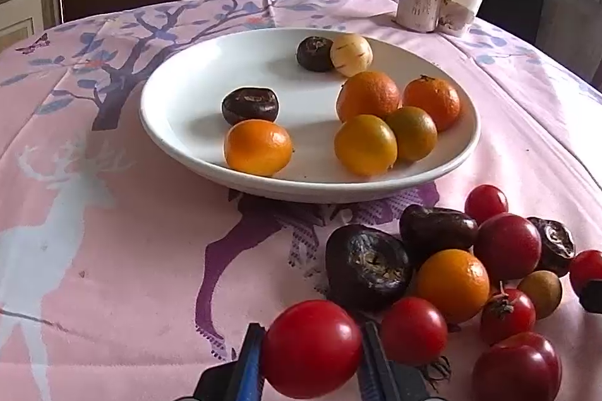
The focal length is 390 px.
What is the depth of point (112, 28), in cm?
45.5
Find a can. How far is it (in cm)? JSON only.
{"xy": [418, 5], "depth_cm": 48.9}
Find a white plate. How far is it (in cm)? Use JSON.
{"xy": [183, 93], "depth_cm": 28.6}
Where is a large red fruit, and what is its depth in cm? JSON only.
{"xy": [309, 353], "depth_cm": 10.3}
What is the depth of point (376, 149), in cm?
22.3
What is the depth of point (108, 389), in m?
0.145
